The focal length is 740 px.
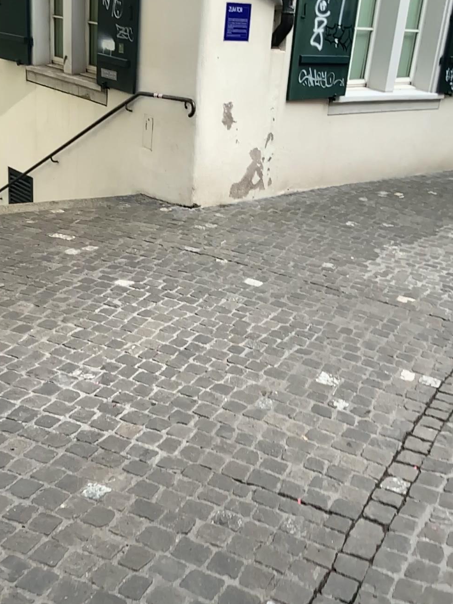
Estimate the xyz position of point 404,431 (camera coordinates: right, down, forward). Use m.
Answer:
(0.75, 0.55, 3.11)

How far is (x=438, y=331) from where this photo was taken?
421 centimetres

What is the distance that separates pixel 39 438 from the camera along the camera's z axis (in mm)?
2755

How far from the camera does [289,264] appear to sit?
490 cm

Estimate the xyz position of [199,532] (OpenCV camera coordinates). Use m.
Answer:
(-0.09, 0.73, 2.34)

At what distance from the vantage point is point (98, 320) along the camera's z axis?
12.5ft

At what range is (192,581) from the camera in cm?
212

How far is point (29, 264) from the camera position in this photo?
4.54 m

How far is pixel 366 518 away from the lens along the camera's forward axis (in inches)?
98.6

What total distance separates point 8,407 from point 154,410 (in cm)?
58

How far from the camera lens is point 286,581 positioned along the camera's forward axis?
2169 millimetres

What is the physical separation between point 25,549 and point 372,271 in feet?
11.0

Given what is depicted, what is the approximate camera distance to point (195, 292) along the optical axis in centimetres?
428

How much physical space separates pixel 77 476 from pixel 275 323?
1.74 m

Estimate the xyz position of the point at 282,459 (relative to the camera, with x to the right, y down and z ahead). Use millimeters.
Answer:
(214, 601, 2807)
